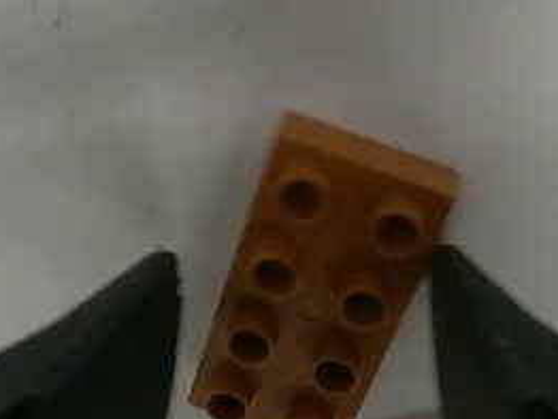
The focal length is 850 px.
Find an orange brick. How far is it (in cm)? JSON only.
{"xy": [341, 235], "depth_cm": 13.9}
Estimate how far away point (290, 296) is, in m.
0.142
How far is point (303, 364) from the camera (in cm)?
15.2
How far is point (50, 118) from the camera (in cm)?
15.0
